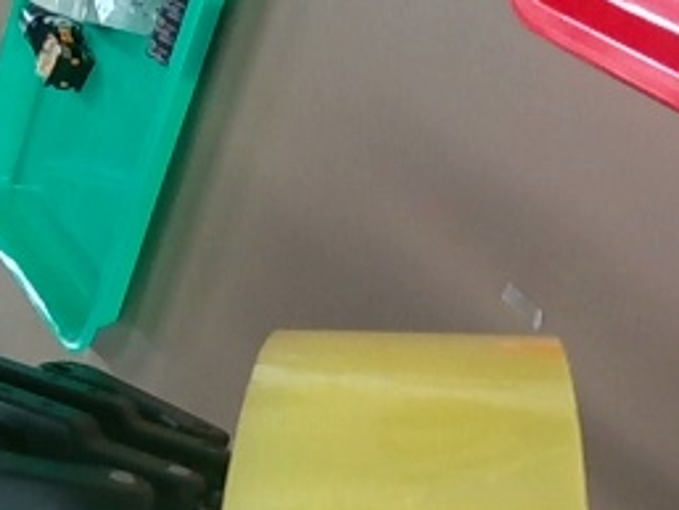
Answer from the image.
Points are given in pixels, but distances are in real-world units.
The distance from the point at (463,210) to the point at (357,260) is 8.5cm.
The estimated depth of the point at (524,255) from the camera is 49.2cm.
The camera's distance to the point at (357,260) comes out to 58.6cm.
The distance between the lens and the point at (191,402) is 70.9cm.
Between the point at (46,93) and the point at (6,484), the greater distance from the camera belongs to the point at (46,93).
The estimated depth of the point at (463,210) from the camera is 52.4cm.
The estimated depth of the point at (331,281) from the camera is 60.2cm.
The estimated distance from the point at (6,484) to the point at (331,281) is 45.1cm.
